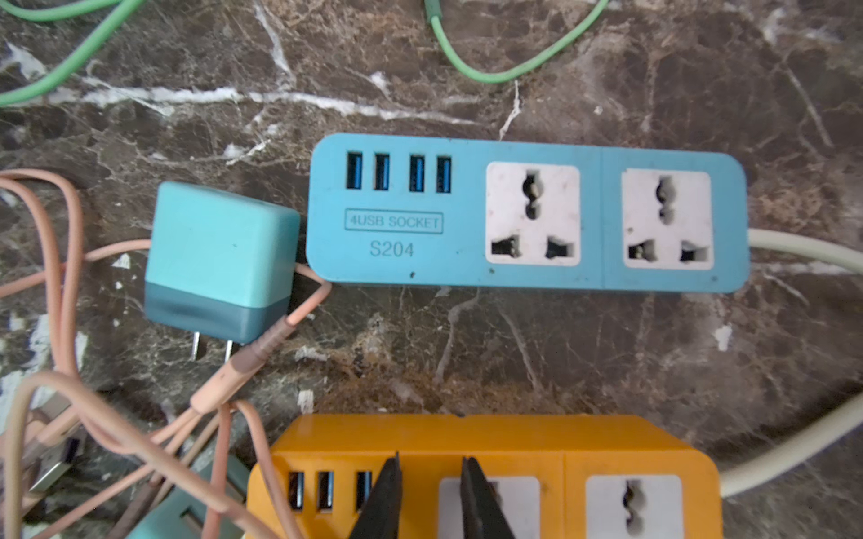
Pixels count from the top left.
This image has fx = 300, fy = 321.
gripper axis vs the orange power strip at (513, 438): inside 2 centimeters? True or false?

False.

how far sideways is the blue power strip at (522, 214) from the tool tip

3.2 centimeters right.

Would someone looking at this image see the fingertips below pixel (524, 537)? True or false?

False.

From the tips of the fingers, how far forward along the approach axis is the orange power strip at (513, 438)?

About 1.0 centimeters.

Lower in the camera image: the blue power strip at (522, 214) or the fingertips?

The fingertips.

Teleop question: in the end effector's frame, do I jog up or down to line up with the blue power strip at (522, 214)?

Up.

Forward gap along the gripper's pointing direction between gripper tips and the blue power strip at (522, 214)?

About 4.1 centimeters.

